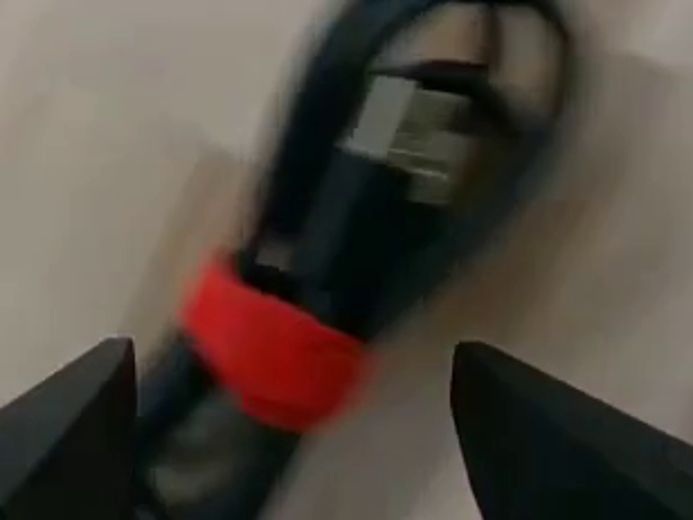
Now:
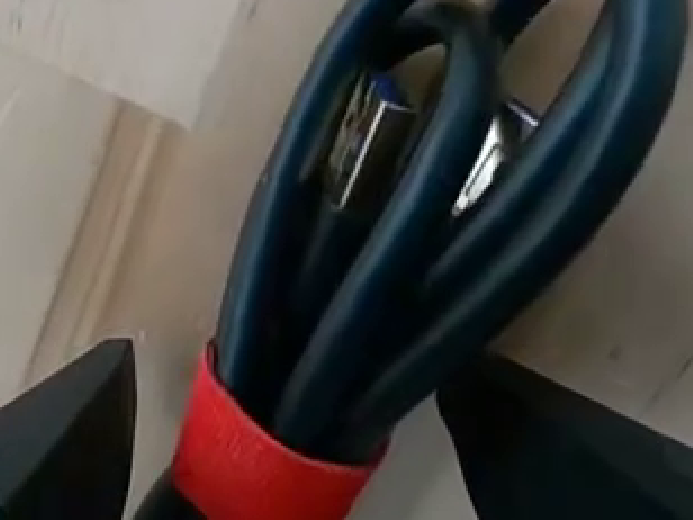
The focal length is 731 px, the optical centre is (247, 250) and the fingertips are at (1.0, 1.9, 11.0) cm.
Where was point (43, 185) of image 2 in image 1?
[140, 204]
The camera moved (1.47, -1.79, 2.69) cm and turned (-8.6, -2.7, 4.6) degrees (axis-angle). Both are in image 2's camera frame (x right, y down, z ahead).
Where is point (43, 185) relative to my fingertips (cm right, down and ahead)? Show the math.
Same point in image 1: (140, 204)
Lens distortion: small
Corrected for the turn = (140, 204) rotated by (8.6, 2.7, -4.6) degrees = (165, 100)
Disparity in x = 165 - 43 = 122 px
Pixels from centre = 165 - 247 = -82 px
Depth = (focal length × move right - pixels from centre × move ahead) / disparity = (731 × 1.47 - (-82) × 2.69) / 122 = (1074.57 - (-220.58)) / 122 = 1295.15 / 122 = 10.6 cm
Right of the camera = (x - centre x) × depth / focal length = (43 - 247) × 10.6 / 731 = -3.0 cm
Down from the camera = (y - centre y) × depth / focal length = (185 - 250) × 10.6 / 731 = -0.9 cm
From the fingertips = (right, down, depth) - fingertips = (-3.0, -0.9, 10.6) - (1.0, 1.9, 11.0) = (-4.0, -2.8, -0.4) cm
Would the fingertips close on that exact spot? no
